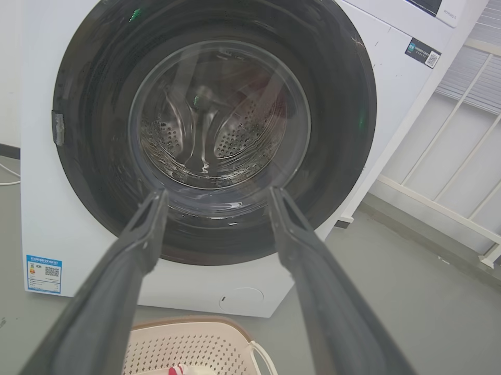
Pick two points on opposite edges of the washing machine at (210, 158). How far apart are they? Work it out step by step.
True size ≈ 62.1 cm
Opposite edges: (21, 158), (377, 158)
Apparent size = 377 - 21 = 356 px
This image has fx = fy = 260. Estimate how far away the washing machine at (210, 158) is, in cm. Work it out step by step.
Depth = focal length · true size / apparent size = 260 · 62.1 / 356 = 45.4 cm
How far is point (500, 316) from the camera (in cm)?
111.7
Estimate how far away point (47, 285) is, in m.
0.549
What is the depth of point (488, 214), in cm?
146.2
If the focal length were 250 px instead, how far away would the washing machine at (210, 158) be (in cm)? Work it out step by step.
Depth = focal length · true size / apparent size = 250 · 62.1 / 356 = 43.6 cm
